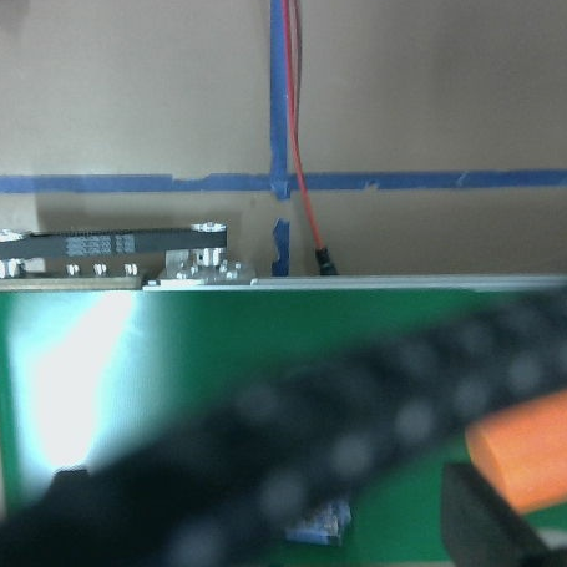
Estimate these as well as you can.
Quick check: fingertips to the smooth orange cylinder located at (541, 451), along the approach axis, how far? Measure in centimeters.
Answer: 7.9 cm.
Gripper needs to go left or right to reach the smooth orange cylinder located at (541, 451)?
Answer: Right.
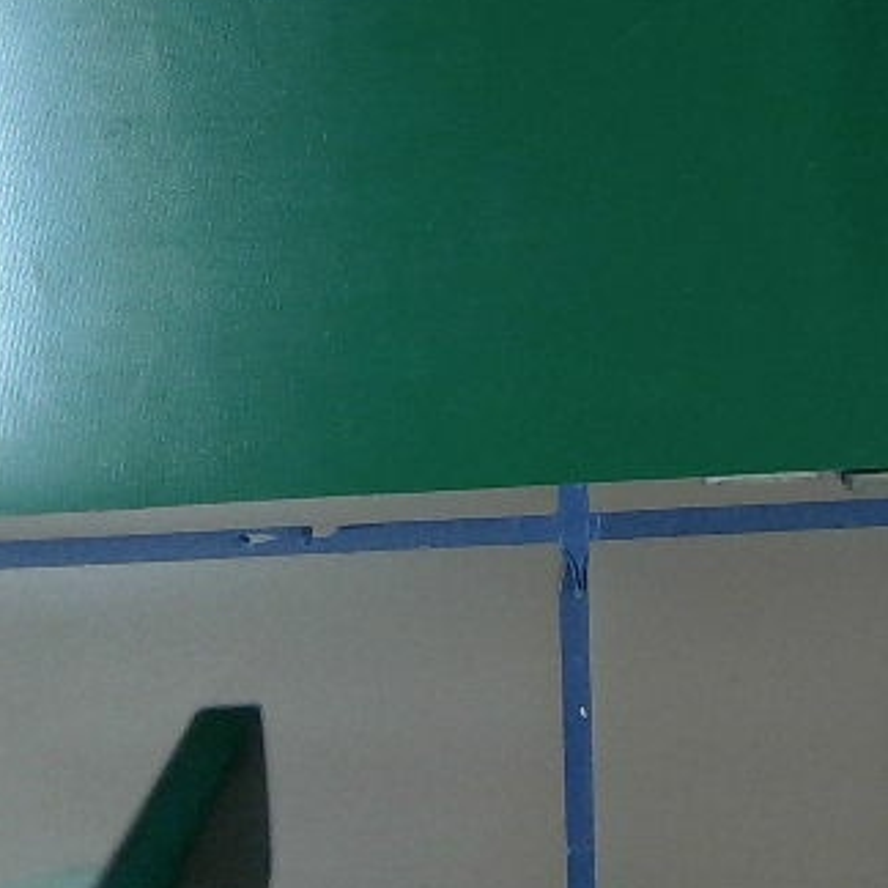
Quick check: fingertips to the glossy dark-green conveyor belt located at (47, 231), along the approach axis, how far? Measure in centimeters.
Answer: 17.9 cm.
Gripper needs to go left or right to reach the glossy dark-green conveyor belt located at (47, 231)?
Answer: Left.
